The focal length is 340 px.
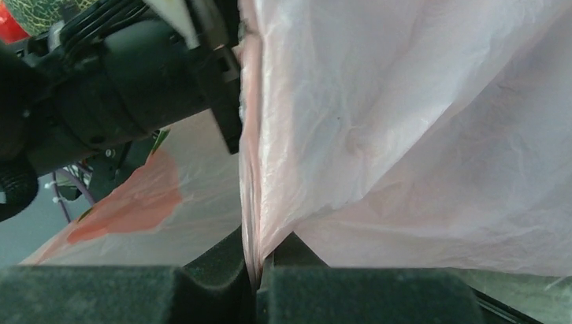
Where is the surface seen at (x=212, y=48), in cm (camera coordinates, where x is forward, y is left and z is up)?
(13.0, 2.8, 4.3)

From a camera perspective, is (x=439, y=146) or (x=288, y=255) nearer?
(x=288, y=255)

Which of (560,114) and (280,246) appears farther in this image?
(560,114)

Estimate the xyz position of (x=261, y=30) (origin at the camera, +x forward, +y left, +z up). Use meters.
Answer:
(0.094, 0.007, 0.036)

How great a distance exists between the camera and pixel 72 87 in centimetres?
13.6

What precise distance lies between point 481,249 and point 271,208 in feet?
0.670

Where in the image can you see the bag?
(414, 122)

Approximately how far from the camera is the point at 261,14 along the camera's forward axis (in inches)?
3.73

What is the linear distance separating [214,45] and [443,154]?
0.573 ft

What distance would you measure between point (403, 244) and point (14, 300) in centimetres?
23.5

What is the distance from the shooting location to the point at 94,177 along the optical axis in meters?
0.472

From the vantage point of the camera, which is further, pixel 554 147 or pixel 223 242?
pixel 554 147

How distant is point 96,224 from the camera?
0.192 metres

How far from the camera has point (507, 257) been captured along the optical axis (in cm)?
23.9

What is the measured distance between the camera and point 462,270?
0.892 ft

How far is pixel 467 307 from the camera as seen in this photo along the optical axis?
3.1 cm

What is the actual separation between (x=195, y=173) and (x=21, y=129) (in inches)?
4.56

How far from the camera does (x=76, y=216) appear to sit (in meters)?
0.489
